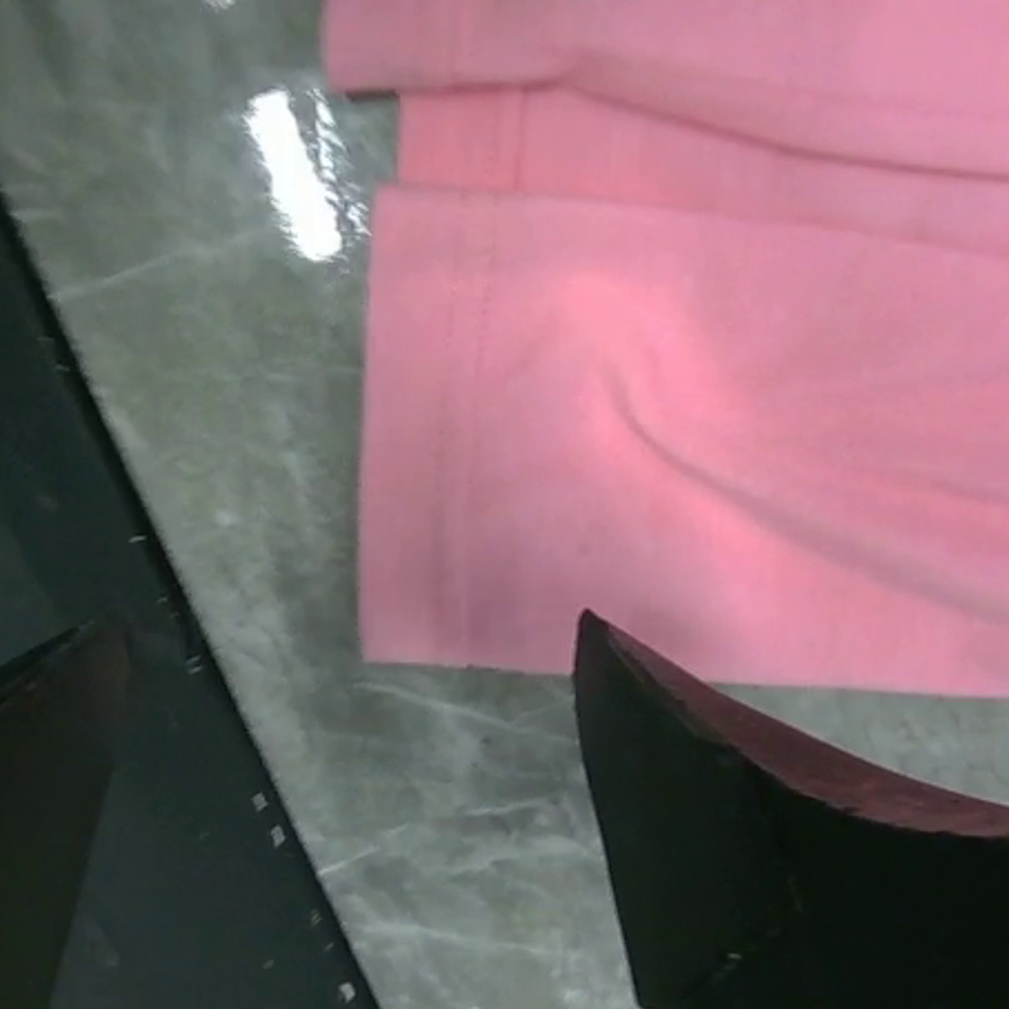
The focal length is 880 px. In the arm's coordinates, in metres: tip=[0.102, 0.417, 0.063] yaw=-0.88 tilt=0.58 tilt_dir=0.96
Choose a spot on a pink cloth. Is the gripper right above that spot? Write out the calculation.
Pink cloth: pixel (718, 365)
Going straight down, the gripper lands at: (392, 549)
Offset right in the image ≈ 0.064 m
Offset up in the image ≈ 0.042 m
Image right, in the arm's axes = (cos(yaw), sin(yaw)) = (cos(-0.88), sin(-0.88)) = (0.637, -0.771)
Image up, in the arm's axes = (-sin(yaw), cos(yaw)) = (0.771, 0.637)
Move = offset right * image right + offset up * image up = 0.064 * (0.637, -0.771) + 0.042 * (0.771, 0.637) = (0.073, -0.023) m
New position = tip + move = (0.102, 0.417) + (0.073, -0.023) = (0.175, 0.394) m
Length of the move = sqrt(0.073^2 + (-0.023)^2) = 0.077 m
Lined up (within 0.02 m)? 0.077 >= 0.02, so no
